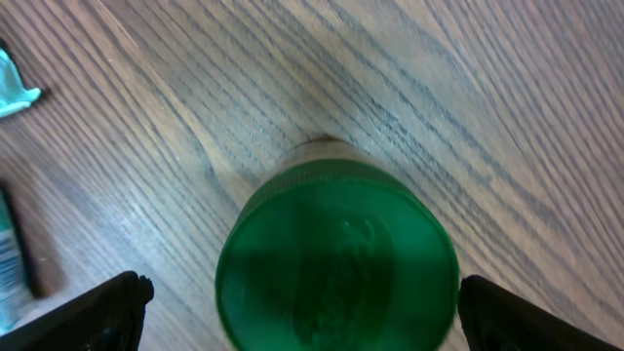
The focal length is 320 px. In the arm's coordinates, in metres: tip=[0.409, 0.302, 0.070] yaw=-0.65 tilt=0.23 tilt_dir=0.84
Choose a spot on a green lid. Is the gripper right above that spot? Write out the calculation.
Green lid: pixel (336, 257)
Where the gripper would land: (308, 289)
Gap right in the picture ≈ 0.007 m
Gap up in the picture ≈ 0.015 m
Picture right, in the arm's axes = (cos(yaw), sin(yaw)) = (cos(-0.65), sin(-0.65)) = (0.796, -0.605)
Picture up, in the arm's axes = (-sin(yaw), cos(yaw)) = (0.605, 0.796)
Move = gap right × picture right + gap up × picture up = 0.007 × (0.796, -0.605) + 0.015 × (0.605, 0.796) = (0.015, 0.008) m
Target = tip + move = (0.409, 0.302) + (0.015, 0.008) = (0.424, 0.310) m
Distance to move = √(0.015² + 0.008²) = 0.017 m
Lined up (within 0.02 m)? 0.017 < 0.02, so yes
